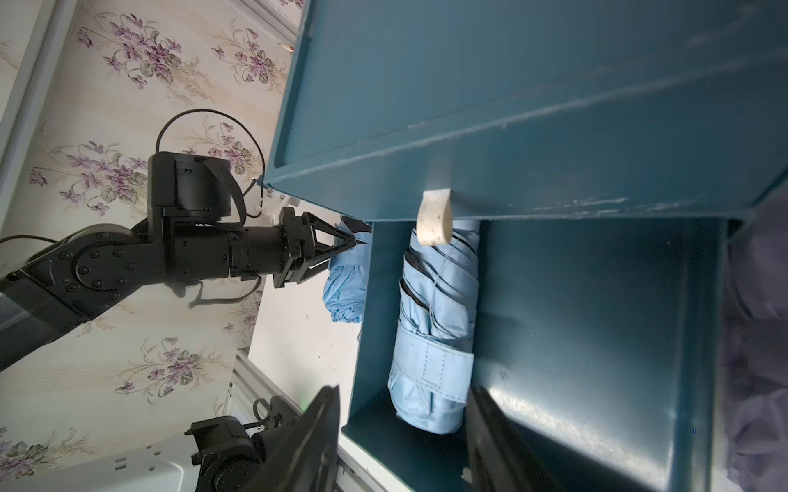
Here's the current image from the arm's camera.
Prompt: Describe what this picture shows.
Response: A gripper is over an open teal container holding a folded light blue fabric item, while a black robot arm reaches toward another blue item beside it.

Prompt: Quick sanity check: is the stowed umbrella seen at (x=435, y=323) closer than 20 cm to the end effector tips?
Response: yep

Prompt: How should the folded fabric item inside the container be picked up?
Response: Grip it gently around its middle band and lift it clear of the container's edges so the folds stay together.

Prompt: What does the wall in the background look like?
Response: It is covered in pale wallpaper with a purple floral pattern.

